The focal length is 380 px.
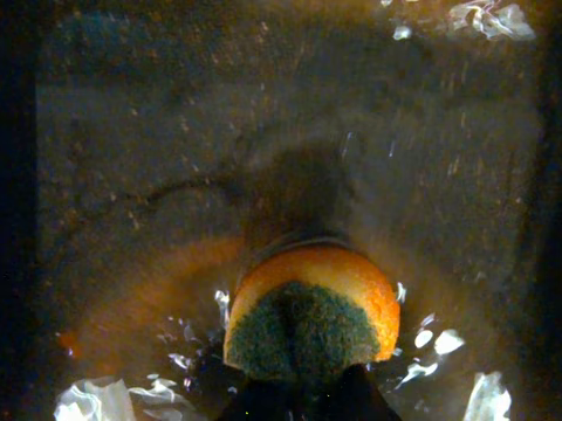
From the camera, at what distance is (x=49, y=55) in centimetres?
10.0

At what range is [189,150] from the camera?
100 mm

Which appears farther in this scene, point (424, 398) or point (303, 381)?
point (424, 398)

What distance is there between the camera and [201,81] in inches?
3.89

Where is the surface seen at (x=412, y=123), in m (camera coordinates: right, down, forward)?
(0.035, -0.023, 0.097)

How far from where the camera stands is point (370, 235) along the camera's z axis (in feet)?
0.326

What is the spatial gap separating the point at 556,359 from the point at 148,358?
112 mm

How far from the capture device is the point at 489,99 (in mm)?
96

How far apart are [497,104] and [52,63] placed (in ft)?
0.377

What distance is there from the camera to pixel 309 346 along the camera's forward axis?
0.076 m

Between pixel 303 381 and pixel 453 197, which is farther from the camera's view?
pixel 453 197

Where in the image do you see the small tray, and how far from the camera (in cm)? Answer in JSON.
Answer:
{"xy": [148, 152], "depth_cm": 10.0}

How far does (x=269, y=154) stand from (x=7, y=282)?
7.5 cm

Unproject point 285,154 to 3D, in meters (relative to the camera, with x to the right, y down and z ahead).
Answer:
(0.001, -0.014, 0.099)

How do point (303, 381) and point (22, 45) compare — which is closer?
point (303, 381)

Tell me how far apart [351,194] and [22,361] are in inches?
3.81

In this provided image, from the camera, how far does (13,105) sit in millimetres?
101

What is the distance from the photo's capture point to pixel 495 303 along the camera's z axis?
99 mm
